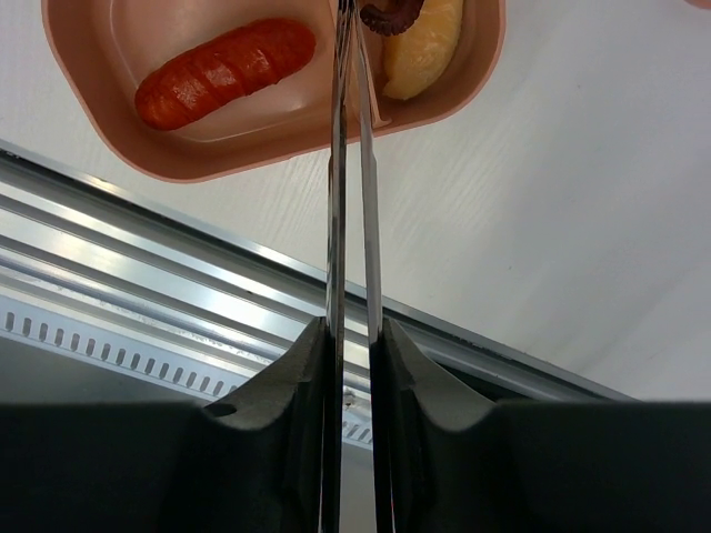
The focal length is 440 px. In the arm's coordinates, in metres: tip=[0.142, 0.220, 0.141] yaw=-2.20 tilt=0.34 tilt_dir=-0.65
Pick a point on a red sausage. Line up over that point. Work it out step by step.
Red sausage: at (222, 72)
Where the gripper would land: (355, 192)
Error right in the image ≈ -0.058 m
Error up in the image ≈ 0.071 m
Image right, in the arm's axes = (cos(yaw), sin(yaw)) = (cos(-2.20), sin(-2.20)) = (-0.589, -0.808)
Image up, in the arm's axes = (-sin(yaw), cos(yaw)) = (0.808, -0.589)
Move = error right × image right + error up × image up = -0.058 × (-0.589, -0.808) + 0.071 × (0.808, -0.589) = (0.092, 0.005) m
Target = tip + move = (0.142, 0.220) + (0.092, 0.005) = (0.234, 0.225) m
Length of the move = √(0.092² + 0.005²) = 0.092 m
Lined up before the move (within 0.02 m)? 0.092 ≥ 0.02, so no
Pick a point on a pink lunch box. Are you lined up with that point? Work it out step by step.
Pink lunch box: at (278, 156)
Where the gripper would land: (355, 192)
Error right in the image ≈ -0.036 m
Error up in the image ≈ 0.034 m
Image right, in the arm's axes = (cos(yaw), sin(yaw)) = (cos(-2.20), sin(-2.20)) = (-0.589, -0.808)
Image up, in the arm's axes = (-sin(yaw), cos(yaw)) = (0.808, -0.589)
Move = error right × image right + error up × image up = -0.036 × (-0.589, -0.808) + 0.034 × (0.808, -0.589) = (0.049, 0.009) m
Target = tip + move = (0.142, 0.220) + (0.049, 0.009) = (0.191, 0.229) m
Length of the move = √(0.049² + 0.009²) = 0.050 m
Lined up (within 0.02 m)? 0.050 ≥ 0.02, so no
